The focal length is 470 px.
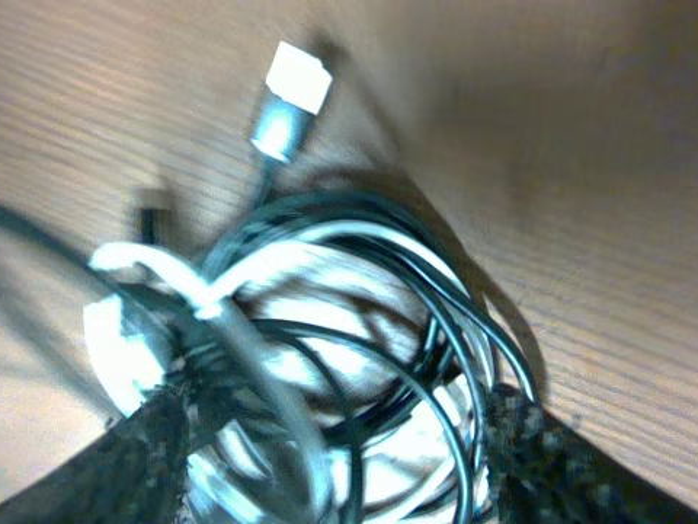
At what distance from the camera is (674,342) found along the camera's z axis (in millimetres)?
143

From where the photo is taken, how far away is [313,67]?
0.14 metres

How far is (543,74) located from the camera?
0.13 meters

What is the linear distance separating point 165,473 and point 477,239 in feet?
0.35

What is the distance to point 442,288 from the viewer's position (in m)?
0.14

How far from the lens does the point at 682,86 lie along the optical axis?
129 mm

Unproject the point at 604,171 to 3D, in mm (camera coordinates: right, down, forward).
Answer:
(72, -26, 136)

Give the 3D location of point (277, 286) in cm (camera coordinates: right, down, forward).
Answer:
(-2.4, 0.8, 15.8)

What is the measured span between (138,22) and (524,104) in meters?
0.12

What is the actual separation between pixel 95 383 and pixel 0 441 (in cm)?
6.2

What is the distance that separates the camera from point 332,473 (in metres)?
0.15

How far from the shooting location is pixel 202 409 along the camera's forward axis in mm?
151

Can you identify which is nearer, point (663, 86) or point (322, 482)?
point (663, 86)

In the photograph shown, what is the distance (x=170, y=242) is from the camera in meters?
0.16

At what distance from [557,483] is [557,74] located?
0.363 ft

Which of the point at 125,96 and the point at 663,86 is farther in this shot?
the point at 125,96

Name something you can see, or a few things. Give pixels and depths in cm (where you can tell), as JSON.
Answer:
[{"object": "white plug", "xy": [295, 89], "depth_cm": 13.8}, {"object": "cables", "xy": [367, 233]}]
